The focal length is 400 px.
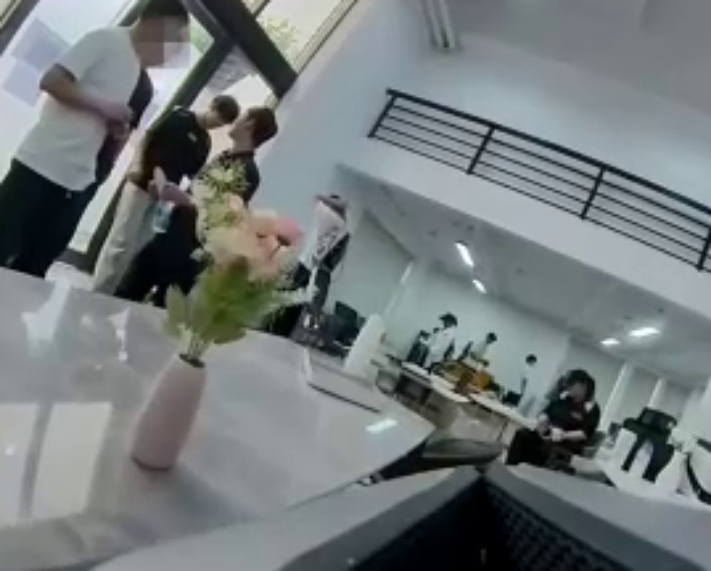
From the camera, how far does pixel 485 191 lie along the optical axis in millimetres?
4183

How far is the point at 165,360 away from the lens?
735 millimetres

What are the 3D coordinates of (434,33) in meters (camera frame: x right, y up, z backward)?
(0.893, 3.467, -4.872)

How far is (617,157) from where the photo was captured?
12.446 feet

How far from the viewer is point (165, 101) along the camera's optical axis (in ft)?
10.609

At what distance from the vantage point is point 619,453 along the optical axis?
4.702 feet

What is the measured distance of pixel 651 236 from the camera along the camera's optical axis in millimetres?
3553

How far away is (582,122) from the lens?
4037 millimetres

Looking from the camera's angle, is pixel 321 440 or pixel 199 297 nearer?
pixel 199 297

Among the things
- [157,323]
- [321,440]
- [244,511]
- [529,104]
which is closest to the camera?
[244,511]

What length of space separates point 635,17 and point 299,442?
5861 millimetres

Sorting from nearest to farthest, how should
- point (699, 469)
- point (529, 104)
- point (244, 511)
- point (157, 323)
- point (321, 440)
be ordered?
point (244, 511), point (321, 440), point (157, 323), point (699, 469), point (529, 104)

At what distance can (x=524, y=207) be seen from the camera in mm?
3971

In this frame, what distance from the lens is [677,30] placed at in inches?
132.55

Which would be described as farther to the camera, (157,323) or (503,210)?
(503,210)

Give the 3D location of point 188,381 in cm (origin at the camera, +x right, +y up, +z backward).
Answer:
(-17.9, -10.0, -43.1)

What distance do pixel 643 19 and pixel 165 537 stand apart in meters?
6.109

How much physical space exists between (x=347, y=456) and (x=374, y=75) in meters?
4.965

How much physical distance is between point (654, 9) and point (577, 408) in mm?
4884

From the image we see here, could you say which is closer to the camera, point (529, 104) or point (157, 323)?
point (157, 323)

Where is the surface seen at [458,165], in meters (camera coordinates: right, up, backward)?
(1.179, 1.459, -4.561)

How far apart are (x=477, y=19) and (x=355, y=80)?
2.134 m

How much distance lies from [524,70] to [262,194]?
3.602 metres
